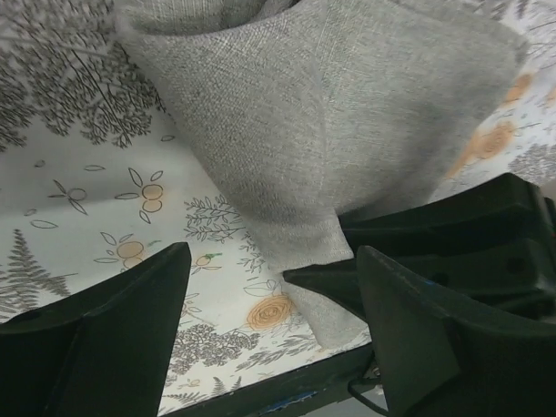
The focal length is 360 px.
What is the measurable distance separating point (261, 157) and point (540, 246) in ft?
0.417

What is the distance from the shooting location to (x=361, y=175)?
21.8cm

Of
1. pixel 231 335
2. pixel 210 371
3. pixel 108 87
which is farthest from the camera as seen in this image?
pixel 210 371

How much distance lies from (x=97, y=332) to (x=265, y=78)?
95mm

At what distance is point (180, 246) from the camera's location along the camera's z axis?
5.53 inches

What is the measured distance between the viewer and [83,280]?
0.183 m

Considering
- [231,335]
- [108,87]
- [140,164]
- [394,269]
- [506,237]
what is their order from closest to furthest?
[394,269], [108,87], [140,164], [506,237], [231,335]

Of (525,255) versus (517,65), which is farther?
(517,65)

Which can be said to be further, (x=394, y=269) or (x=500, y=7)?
(x=500, y=7)

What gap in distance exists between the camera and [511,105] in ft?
0.787

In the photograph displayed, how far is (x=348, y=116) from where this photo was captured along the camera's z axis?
18.7 centimetres

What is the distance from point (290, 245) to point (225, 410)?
258 millimetres

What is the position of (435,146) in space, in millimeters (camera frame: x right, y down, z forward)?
(98, -39, 223)

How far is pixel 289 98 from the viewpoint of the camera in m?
0.136

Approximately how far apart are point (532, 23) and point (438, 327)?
213 mm

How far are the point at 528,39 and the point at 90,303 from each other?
10.18 inches

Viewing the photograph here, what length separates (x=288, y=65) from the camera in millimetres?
130

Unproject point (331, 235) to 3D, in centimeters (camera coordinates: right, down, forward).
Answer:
(2.7, 1.4, 18.2)

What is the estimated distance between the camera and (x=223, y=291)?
234 millimetres

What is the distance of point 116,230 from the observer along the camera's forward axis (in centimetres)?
17.2

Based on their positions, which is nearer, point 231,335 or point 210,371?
point 231,335

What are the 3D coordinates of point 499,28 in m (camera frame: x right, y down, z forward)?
(0.120, -0.097, 0.192)

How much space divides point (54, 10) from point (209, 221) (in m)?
0.113
